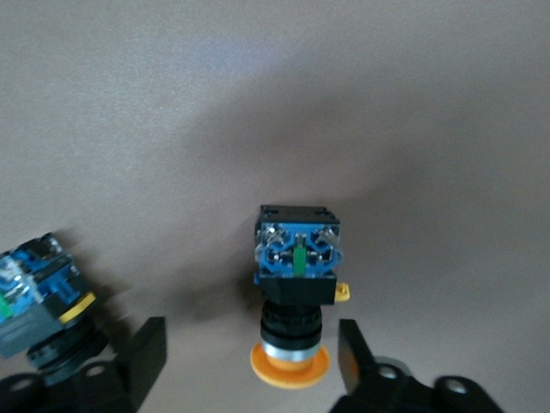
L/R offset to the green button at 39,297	9 cm left
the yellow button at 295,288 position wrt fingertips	2 cm right; 3 cm up; 2 cm back
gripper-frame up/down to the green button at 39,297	2 cm up
